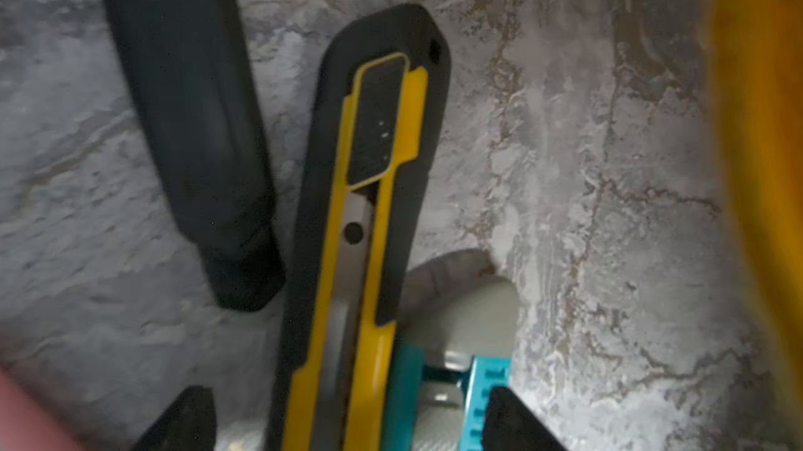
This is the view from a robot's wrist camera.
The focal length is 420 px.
[request] If the teal knife near x=441, y=436 and the black knife near x=181, y=81 got mixed up and traded places, where would the teal knife near x=441, y=436 sit relative to the black knife near x=181, y=81 afterward, right or left?
[reply] Left
[request] If this image were mirrored left-to-right, would the teal knife near x=441, y=436 then be to the left or right of the black knife near x=181, y=81?
[reply] Left
